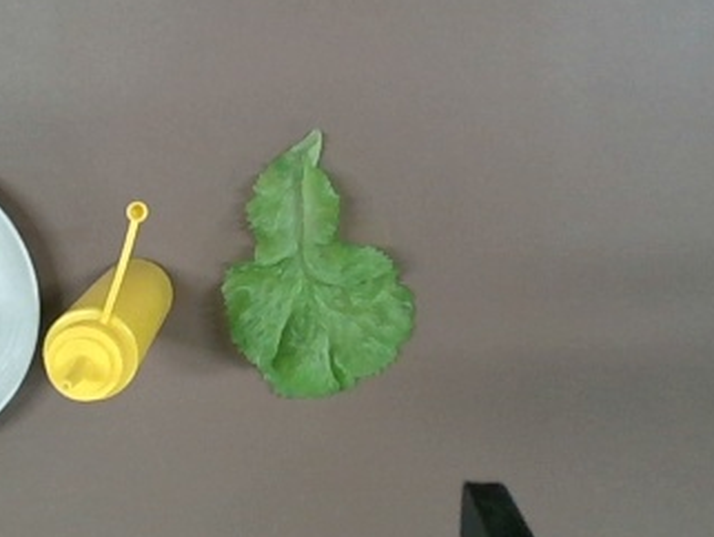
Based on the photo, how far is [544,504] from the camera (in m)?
0.609

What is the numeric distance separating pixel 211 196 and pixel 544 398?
258 mm

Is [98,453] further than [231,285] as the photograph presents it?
Yes

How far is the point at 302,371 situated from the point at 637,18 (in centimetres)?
30.8

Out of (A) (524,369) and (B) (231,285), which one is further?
(A) (524,369)

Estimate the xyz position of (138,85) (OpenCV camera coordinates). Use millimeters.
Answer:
(-139, -116, 528)

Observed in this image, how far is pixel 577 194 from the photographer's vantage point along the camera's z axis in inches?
22.32

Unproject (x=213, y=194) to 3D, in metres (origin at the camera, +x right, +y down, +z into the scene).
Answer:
(-0.093, -0.048, 0.547)

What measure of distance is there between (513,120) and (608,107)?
0.061 m

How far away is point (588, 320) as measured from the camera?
58.5cm

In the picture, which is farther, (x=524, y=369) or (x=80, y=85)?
(x=524, y=369)

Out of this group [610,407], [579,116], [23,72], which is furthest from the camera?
[610,407]

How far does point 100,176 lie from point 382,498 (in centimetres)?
28.6

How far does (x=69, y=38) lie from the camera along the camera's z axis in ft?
1.698

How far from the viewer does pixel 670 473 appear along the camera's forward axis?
2.007 ft

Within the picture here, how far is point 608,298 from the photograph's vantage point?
58.3 centimetres

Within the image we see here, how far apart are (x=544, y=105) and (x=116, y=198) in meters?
0.281

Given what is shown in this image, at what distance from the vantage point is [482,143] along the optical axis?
555 millimetres

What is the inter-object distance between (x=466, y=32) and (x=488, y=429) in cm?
26.2

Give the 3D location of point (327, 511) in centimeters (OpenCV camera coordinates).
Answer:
(-2.2, 16.3, 59.8)

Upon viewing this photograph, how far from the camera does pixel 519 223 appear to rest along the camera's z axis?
0.568 metres

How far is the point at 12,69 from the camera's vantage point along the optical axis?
518 mm

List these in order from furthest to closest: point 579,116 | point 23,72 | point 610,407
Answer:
1. point 610,407
2. point 579,116
3. point 23,72
